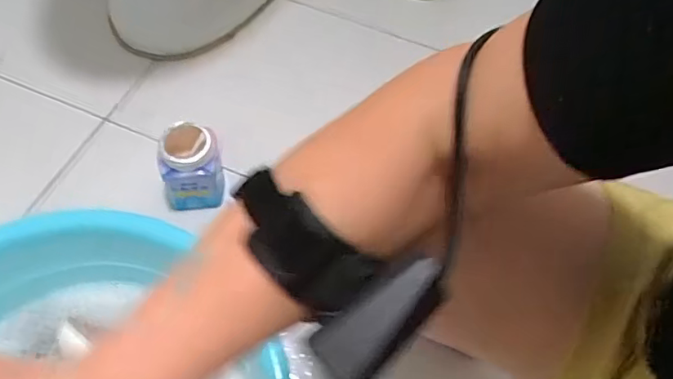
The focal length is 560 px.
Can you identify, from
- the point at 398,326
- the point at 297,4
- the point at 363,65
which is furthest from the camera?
the point at 363,65

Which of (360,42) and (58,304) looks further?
(360,42)

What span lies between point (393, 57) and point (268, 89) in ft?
0.866

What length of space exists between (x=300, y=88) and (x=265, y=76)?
81 mm

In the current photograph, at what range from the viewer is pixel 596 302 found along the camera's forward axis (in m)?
0.377

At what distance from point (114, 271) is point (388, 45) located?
687 millimetres

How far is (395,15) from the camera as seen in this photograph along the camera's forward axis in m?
1.070

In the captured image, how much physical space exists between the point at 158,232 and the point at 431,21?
2.364 feet

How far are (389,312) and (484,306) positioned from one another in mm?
175

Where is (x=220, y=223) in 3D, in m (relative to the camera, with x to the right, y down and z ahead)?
(-0.055, 0.016, 0.265)

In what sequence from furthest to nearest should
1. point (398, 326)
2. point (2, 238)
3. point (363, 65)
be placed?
1. point (363, 65)
2. point (2, 238)
3. point (398, 326)

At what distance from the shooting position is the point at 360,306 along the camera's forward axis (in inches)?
9.93

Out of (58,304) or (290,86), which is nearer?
(58,304)

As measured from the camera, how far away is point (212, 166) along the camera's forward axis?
2.501ft

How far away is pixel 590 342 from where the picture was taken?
39.0 centimetres

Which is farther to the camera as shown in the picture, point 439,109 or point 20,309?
point 20,309

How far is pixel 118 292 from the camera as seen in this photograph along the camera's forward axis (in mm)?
669

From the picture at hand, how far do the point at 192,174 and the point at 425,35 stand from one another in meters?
0.611

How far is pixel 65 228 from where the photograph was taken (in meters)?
0.611

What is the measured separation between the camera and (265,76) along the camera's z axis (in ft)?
3.714

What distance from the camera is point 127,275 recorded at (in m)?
0.658

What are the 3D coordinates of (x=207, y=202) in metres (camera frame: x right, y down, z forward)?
(-0.185, 0.018, 0.803)

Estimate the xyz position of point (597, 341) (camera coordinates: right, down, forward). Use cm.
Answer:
(18.2, 10.6, 38.8)
